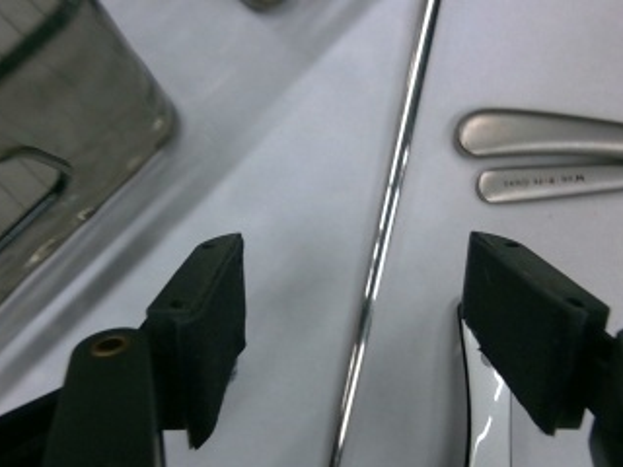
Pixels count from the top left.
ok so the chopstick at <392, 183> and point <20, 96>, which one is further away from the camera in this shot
The chopstick at <392, 183>.
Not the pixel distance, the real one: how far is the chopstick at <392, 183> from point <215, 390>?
About 0.101 m.
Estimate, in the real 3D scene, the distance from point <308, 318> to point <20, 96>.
About 0.103 m.
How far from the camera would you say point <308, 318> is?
About 0.149 m.
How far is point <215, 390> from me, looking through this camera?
About 0.076 m.
